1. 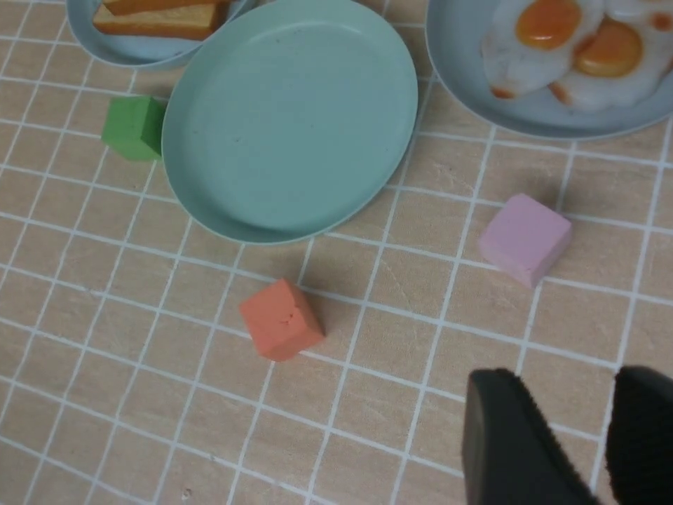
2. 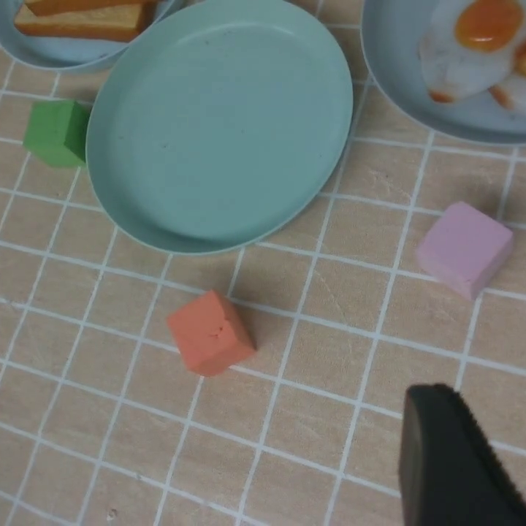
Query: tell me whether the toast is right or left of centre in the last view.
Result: left
